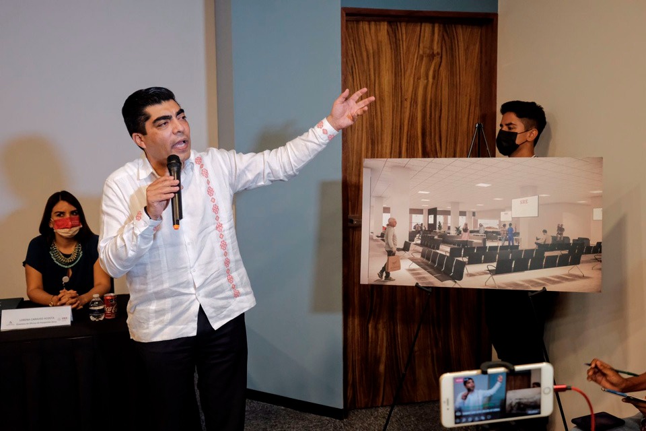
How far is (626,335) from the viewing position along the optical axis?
6.45 ft

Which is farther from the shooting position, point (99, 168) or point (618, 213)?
point (99, 168)

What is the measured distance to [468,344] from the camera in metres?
2.94

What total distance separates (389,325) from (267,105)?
1.43 meters

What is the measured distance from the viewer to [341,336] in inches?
109

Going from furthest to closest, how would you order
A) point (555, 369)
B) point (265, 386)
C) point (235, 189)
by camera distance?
1. point (265, 386)
2. point (555, 369)
3. point (235, 189)

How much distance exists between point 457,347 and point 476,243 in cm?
114

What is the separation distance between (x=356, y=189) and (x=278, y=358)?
107 cm

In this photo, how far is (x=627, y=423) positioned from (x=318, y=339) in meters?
1.56

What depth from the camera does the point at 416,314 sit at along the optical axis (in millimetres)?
2881

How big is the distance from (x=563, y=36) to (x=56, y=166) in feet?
9.77

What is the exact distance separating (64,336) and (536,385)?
74.5 inches

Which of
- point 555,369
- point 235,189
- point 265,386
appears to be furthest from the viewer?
point 265,386

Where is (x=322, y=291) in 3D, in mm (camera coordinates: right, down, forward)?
(-2, 423, 2766)

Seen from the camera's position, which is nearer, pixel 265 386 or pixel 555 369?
pixel 555 369

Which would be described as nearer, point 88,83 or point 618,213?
point 618,213

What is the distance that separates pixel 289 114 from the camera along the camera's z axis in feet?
8.87

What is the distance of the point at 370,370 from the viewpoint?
2869 mm

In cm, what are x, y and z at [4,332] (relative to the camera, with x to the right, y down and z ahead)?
(-137, 50, 212)

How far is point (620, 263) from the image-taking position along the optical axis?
201cm

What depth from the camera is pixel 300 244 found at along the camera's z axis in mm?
2768

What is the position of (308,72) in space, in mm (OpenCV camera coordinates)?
(-78, -773, 2674)

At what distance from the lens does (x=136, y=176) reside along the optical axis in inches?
68.2
